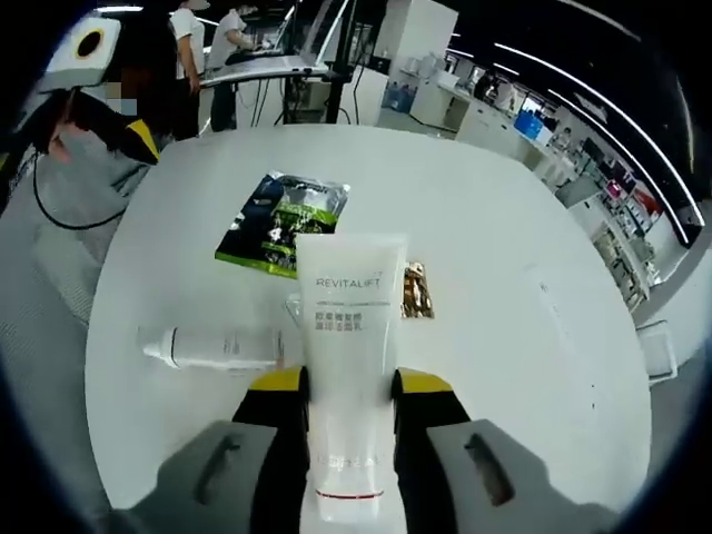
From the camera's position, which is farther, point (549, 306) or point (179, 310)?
point (549, 306)

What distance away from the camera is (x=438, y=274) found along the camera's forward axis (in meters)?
0.24

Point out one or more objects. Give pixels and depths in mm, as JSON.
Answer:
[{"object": "white tube", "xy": [343, 334], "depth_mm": 102}, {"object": "worktop", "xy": [523, 223], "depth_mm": 374}]

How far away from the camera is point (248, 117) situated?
54.27 inches

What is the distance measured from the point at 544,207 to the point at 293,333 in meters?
0.69

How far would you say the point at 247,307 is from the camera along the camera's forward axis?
0.598ft

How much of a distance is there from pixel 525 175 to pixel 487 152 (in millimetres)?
170

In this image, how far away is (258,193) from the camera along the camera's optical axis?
0.878 feet

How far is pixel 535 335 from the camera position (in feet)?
0.71

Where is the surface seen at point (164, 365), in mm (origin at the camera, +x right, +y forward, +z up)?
(-155, 132, -81)

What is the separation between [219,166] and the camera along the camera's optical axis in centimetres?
29.7

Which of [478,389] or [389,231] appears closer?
[478,389]

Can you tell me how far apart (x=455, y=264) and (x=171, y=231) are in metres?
0.34

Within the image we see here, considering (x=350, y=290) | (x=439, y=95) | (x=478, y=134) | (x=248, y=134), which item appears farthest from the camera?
(x=439, y=95)

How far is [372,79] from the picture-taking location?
144.3 centimetres

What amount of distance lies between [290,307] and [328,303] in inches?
3.87

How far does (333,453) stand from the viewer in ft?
0.32

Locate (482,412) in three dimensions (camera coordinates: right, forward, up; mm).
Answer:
(116, 157, -131)
